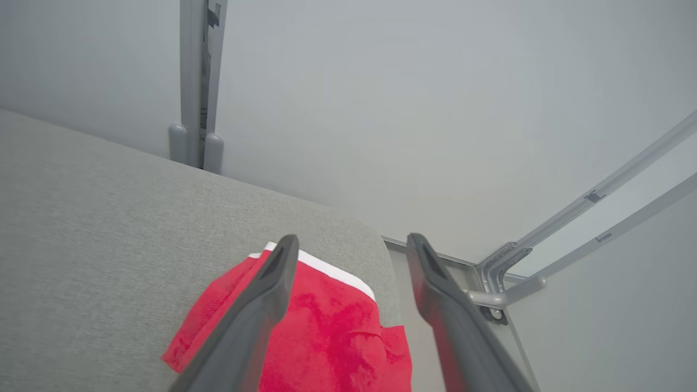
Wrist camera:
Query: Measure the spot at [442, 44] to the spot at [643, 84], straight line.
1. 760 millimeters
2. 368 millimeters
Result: 2. 368 millimeters
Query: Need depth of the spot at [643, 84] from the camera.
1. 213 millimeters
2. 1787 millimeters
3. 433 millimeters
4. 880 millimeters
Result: 3. 433 millimeters
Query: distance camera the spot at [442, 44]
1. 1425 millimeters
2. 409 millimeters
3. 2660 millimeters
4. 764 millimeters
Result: 2. 409 millimeters
